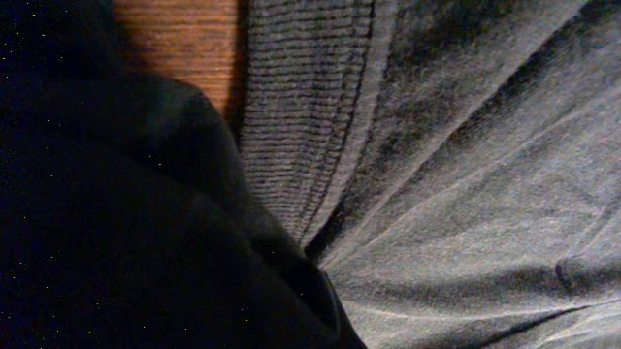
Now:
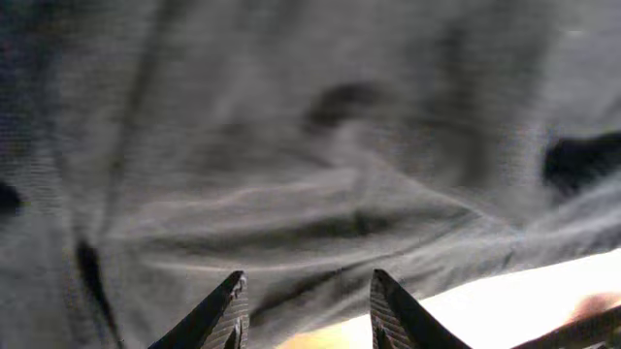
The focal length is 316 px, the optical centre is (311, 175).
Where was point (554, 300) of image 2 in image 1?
out of view
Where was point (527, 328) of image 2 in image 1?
out of view
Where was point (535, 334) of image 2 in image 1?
out of view
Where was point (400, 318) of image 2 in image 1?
on the gripper
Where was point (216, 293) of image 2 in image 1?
on the gripper
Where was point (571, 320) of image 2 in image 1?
out of view
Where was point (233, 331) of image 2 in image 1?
on the gripper
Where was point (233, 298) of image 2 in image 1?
on the gripper
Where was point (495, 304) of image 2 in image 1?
out of view
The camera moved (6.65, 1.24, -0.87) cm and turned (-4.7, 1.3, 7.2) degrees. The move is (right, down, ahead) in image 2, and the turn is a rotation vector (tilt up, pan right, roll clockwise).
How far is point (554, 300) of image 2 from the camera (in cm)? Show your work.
Match in image 1: out of view, so can't triangulate
Estimated depth ≈ 34.5 cm
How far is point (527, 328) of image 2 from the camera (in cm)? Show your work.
Match in image 1: out of view, so can't triangulate
Estimated depth ≈ 38.8 cm
